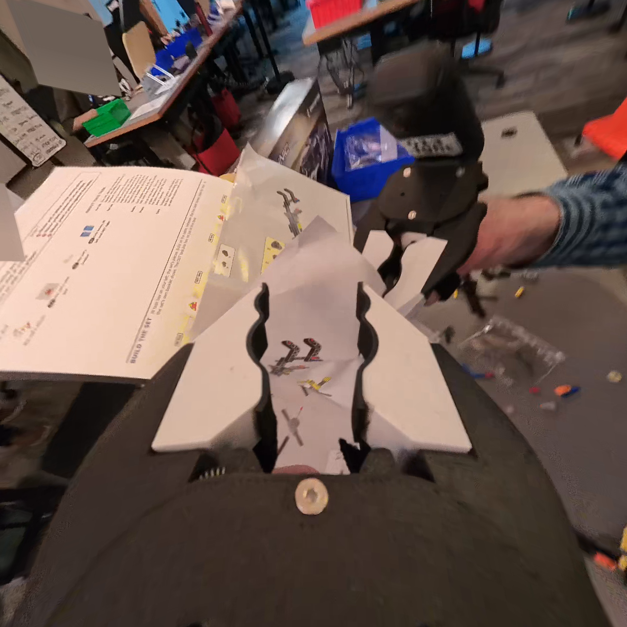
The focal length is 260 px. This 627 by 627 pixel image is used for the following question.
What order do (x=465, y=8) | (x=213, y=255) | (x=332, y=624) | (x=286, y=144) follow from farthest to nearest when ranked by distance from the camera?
(x=465, y=8), (x=286, y=144), (x=213, y=255), (x=332, y=624)

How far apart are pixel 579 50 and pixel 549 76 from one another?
32.2 cm

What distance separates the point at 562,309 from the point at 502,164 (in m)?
0.40

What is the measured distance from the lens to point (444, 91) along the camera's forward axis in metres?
0.13

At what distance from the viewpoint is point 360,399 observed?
0.07 metres

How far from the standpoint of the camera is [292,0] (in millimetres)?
4970

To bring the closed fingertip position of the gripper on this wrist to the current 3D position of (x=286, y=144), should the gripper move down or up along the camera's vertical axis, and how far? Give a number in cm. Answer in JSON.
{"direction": "up", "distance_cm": 31.7}

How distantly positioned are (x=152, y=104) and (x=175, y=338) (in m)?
2.54

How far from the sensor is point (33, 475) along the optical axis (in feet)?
4.95

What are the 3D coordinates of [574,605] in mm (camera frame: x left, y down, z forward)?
(-40, 45, 40)

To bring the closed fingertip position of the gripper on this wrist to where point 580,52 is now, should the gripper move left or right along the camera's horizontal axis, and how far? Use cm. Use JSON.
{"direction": "right", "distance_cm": 184.0}

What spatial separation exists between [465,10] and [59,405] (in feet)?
11.24

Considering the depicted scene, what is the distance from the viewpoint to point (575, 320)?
16.52 inches

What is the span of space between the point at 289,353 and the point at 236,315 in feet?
0.34

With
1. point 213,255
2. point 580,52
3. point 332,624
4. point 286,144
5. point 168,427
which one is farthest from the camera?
point 580,52

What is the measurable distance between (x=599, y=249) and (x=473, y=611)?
0.33m

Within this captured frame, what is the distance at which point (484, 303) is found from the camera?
0.48m

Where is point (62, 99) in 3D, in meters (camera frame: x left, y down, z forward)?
(1.942, -1.652, 2.033)

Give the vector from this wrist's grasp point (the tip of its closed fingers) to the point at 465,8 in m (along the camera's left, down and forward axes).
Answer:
(-0.849, -1.687, 1.318)

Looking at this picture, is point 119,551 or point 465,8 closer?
point 119,551

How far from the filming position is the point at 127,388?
5.238ft

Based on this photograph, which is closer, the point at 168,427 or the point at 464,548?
the point at 464,548

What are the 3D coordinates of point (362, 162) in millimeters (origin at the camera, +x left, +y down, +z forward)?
(-135, -415, 722)

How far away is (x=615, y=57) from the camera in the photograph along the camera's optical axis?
1.68 meters

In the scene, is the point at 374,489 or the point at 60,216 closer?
the point at 374,489

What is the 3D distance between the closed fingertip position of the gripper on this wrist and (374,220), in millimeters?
106

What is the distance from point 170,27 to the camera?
4.67 metres
